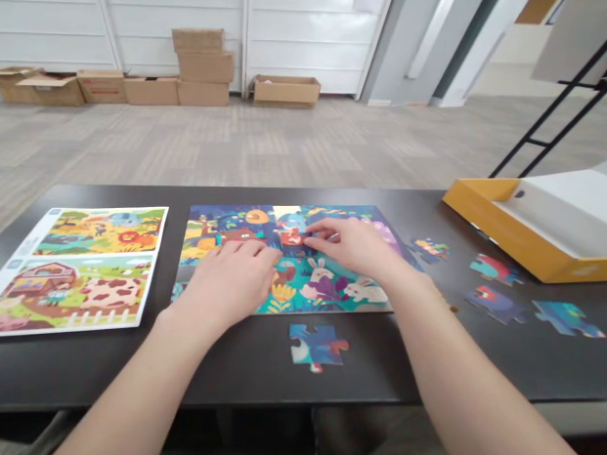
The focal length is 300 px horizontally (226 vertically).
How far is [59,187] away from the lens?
1.299 meters

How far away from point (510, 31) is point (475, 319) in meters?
3.419

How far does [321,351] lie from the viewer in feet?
1.075

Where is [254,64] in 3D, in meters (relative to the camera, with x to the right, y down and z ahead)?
(-0.418, -1.891, 2.386)

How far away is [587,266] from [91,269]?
592 millimetres

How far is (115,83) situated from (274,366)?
2.949 metres

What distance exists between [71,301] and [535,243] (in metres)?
0.565

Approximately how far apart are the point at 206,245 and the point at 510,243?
42.2cm

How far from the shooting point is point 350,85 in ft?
9.203

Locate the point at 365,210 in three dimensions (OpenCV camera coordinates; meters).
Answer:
(0.098, -0.040, 0.530)

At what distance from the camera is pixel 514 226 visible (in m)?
0.474

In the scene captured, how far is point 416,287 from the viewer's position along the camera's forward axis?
1.056 ft

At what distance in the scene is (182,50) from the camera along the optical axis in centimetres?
190.0

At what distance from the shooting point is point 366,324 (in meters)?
0.360

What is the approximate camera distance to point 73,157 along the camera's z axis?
4.908 ft

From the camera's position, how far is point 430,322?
0.308 m

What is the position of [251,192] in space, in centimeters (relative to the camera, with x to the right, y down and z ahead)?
(-26.5, -23.2, 148.4)
